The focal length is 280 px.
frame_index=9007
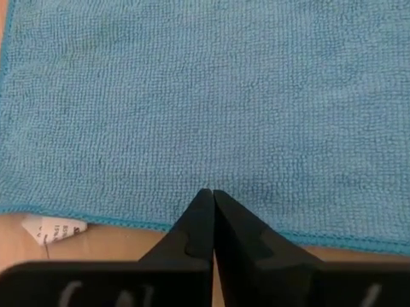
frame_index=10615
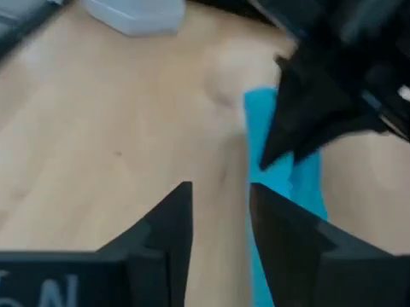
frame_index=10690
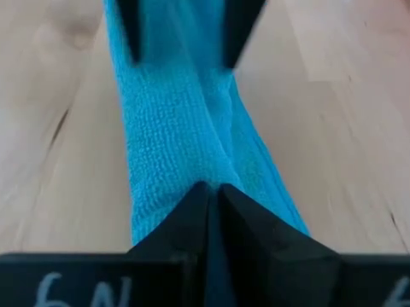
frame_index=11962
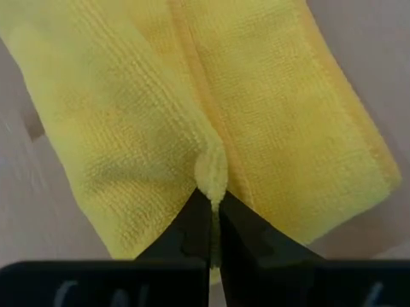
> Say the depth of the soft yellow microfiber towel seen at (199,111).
10.0 cm
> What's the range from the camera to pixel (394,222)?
10.9 cm
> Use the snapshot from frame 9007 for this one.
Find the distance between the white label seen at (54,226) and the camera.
12.3 cm
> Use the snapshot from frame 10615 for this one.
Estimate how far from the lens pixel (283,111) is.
19.5 cm
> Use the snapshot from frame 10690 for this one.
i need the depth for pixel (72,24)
19.0 cm
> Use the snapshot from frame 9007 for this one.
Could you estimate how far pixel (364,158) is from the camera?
11.2 cm
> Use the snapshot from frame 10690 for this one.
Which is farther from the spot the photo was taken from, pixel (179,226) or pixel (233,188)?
pixel (233,188)
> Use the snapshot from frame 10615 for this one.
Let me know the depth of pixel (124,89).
27.4 cm
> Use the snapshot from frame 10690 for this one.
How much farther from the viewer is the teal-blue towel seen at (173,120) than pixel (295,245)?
5.2 cm
